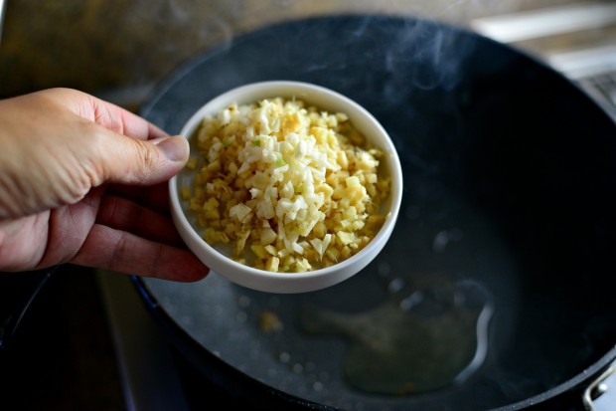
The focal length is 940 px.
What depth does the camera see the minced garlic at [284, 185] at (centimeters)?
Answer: I'd estimate 40.8 cm.
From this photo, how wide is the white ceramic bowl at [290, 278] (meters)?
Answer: Somewhere near 0.102 m.
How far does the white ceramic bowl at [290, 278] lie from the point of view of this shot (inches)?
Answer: Close to 15.9 in.
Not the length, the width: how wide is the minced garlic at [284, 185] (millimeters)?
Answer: Something like 89 mm.
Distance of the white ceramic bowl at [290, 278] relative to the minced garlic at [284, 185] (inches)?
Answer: 1.6 in or so.
